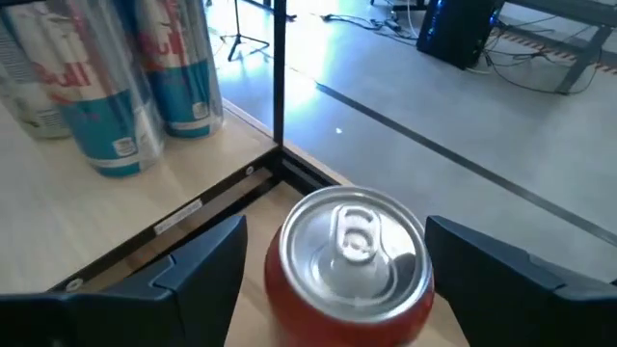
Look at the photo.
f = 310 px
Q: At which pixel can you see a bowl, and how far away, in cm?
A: Not in this picture
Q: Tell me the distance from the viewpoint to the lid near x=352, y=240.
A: 10.9 cm
